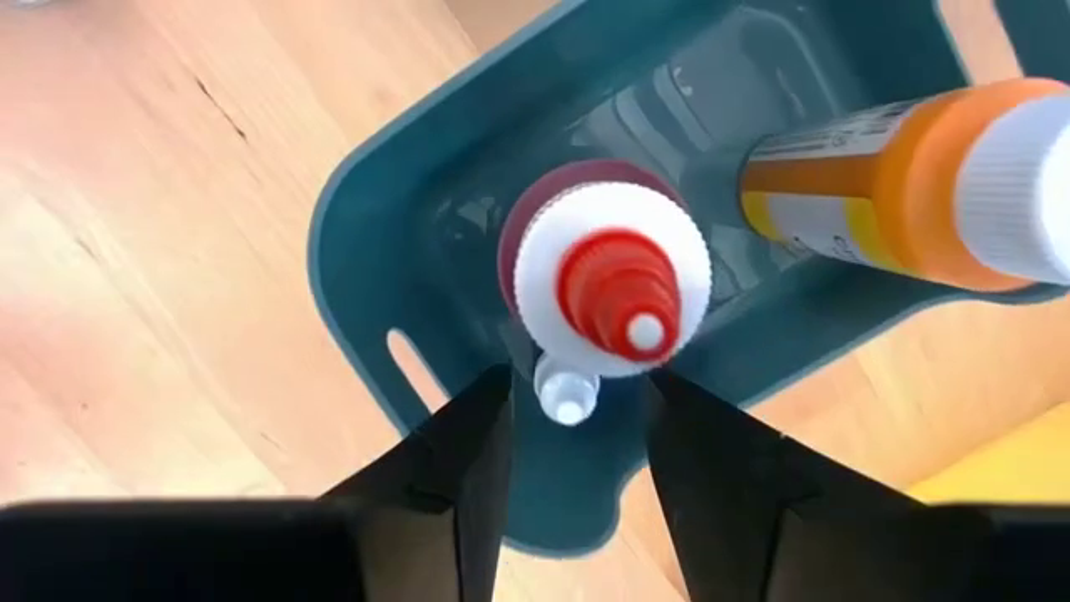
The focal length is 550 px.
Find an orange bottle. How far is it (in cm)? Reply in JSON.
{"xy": [905, 184], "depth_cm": 9.2}
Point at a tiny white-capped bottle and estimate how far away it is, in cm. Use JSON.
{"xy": [565, 397], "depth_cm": 13.3}
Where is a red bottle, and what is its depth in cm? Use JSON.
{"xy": [611, 275], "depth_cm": 6.0}
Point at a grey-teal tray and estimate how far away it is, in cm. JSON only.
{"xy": [402, 218], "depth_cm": 15.2}
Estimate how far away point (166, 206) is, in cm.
17.1
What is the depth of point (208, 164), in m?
0.168
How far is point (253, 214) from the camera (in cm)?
17.1
